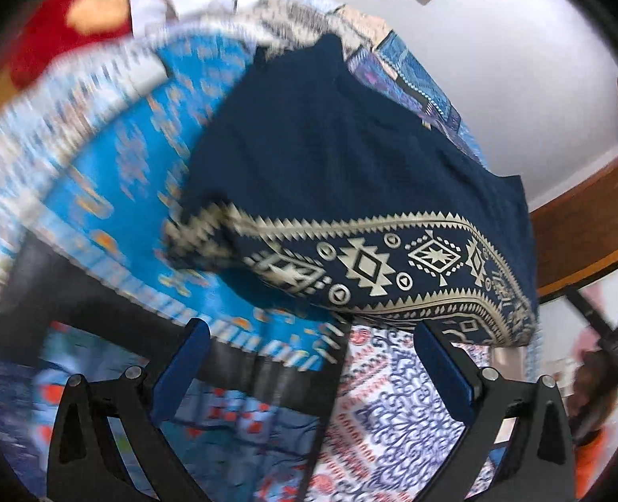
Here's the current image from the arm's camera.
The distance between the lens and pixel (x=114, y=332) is 0.09m.
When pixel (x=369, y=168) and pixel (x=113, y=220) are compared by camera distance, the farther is pixel (x=369, y=168).
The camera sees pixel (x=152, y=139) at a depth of 0.11m.
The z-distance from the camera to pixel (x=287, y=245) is 0.13m.
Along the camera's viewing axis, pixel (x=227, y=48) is 0.17m out.
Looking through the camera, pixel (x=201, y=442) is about 0.09m away.
